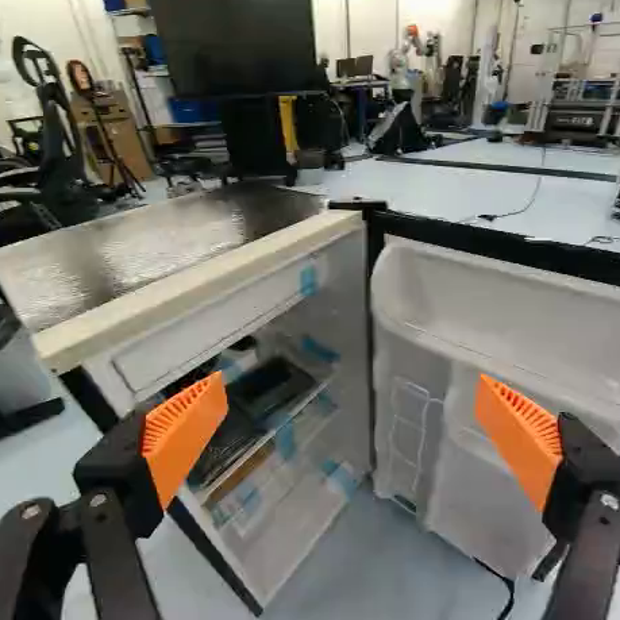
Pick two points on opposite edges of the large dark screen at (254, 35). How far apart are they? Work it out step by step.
Actual size ≈ 155.1 cm
Edge pixels: (163, 45), (312, 29)
Size in pixels = sqrt((312 - 163)^2 + (45 - 29)^2) = 150 px
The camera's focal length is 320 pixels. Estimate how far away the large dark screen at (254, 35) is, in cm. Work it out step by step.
Depth = focal length * actual size / size in pixels = 320 * 155.1 / 150 = 330.9 cm
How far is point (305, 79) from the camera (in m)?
3.570
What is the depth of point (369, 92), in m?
6.140
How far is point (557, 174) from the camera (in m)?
3.734
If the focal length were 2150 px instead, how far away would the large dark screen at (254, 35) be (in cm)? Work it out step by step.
Depth = focal length * actual size / size in pixels = 2150 * 155.1 / 150 = 2223.1 cm
